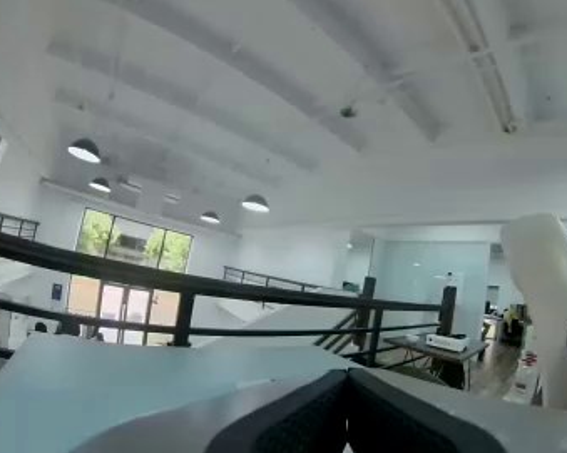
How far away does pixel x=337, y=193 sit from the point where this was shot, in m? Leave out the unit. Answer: 5.07
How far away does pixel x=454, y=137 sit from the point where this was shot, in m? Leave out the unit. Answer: 3.27
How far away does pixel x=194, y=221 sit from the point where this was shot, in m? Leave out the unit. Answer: 7.11
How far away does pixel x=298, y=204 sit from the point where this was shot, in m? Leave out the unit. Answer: 5.85
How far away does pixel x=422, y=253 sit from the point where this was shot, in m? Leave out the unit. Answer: 4.91
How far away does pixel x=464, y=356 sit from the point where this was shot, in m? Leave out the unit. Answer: 1.31
